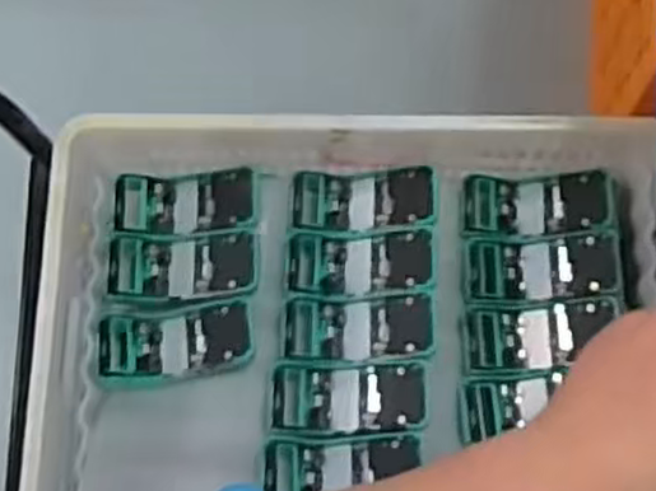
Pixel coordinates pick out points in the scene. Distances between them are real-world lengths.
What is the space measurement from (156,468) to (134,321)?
171 mm

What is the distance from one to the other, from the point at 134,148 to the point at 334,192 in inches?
9.39

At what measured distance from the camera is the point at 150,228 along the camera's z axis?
1.126 meters

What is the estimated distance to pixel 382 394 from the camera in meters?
1.035

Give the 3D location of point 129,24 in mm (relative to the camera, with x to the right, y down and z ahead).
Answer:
(-430, -480, 2100)

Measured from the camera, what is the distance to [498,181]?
1.123m

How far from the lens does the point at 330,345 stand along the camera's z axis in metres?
1.067

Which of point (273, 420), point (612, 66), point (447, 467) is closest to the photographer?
point (447, 467)

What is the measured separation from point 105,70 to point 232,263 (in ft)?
3.650

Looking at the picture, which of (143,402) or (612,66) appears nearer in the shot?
(143,402)

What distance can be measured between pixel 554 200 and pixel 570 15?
1088mm

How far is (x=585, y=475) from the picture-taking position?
361 mm

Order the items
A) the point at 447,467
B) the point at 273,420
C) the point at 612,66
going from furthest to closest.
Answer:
the point at 612,66 > the point at 273,420 > the point at 447,467

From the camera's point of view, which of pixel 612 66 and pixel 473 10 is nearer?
pixel 612 66

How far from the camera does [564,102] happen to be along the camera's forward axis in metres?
2.082

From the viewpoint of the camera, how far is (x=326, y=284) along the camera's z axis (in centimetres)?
109.7

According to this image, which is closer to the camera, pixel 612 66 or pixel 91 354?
pixel 91 354

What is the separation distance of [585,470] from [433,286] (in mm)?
692

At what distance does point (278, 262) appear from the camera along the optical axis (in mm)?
1097

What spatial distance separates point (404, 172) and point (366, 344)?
0.677 ft

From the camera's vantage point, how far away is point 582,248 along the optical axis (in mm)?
1069

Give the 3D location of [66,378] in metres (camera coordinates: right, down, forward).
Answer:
(-0.271, 0.139, 1.010)

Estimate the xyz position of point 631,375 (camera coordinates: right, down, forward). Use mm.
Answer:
(122, 53, 371)
